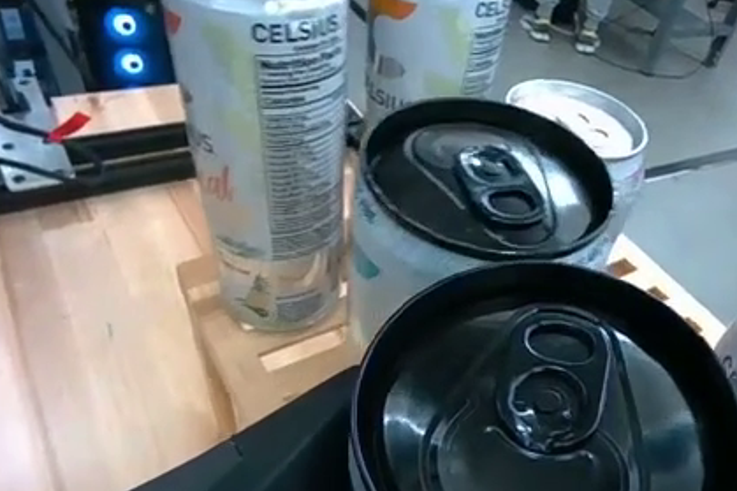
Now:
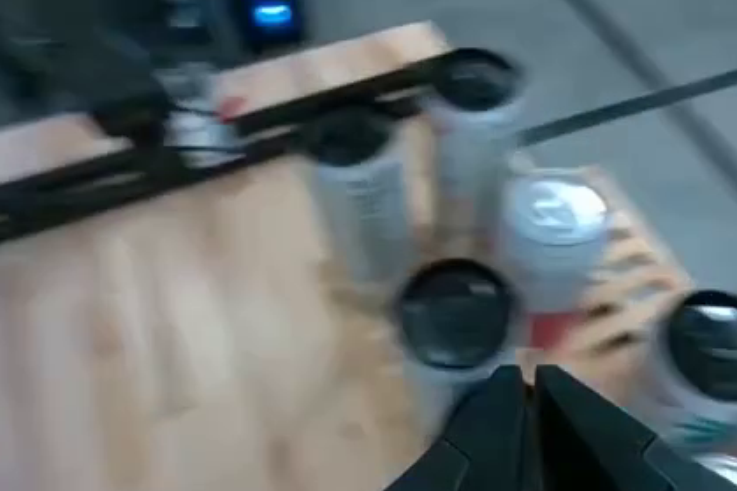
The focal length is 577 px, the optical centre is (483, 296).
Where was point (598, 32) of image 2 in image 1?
hidden
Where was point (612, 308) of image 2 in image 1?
hidden
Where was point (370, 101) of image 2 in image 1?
hidden
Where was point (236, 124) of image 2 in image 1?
[71, 145]
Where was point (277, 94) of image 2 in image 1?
[128, 120]
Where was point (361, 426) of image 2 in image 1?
out of view
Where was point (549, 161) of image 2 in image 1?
hidden
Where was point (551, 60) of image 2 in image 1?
hidden
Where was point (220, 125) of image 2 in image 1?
[47, 144]
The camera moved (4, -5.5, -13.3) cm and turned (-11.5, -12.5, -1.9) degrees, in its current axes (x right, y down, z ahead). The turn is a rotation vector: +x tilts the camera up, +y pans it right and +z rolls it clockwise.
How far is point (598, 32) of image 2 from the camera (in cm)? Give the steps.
Same point in image 1: hidden, so can't triangulate
Estimated depth ~ 225.8 cm
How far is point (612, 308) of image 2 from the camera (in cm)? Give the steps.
Same point in image 1: hidden, so can't triangulate
Estimated depth ~ 42.9 cm
